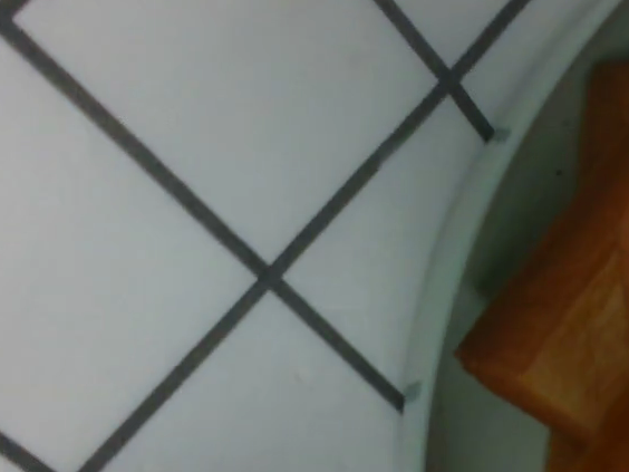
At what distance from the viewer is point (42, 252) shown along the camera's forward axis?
133mm

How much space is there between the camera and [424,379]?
150 mm

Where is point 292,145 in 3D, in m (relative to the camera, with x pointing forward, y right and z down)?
(0.144, -0.003, -0.013)

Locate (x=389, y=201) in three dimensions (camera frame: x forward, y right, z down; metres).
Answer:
(0.152, 0.011, -0.005)

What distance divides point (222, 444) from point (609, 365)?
2.22 inches

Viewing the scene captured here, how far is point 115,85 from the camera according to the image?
0.13 metres

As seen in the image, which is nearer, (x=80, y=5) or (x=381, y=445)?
(x=80, y=5)

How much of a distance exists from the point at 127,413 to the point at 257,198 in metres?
0.04

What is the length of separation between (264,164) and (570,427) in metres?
0.06

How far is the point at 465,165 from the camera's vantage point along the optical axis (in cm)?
15.6

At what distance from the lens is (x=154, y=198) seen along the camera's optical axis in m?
0.14

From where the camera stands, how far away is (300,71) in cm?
14.3

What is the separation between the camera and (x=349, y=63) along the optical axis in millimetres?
146

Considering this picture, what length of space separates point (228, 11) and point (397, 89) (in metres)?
0.03

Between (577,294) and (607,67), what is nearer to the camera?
(577,294)

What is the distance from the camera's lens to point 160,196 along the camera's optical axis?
138 millimetres

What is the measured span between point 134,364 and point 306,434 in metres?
0.03

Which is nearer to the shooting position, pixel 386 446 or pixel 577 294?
pixel 577 294

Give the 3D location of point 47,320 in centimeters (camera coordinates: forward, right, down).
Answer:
(13.4, -3.5, 1.1)

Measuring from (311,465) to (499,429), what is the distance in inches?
1.20

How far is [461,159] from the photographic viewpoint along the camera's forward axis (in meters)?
0.16
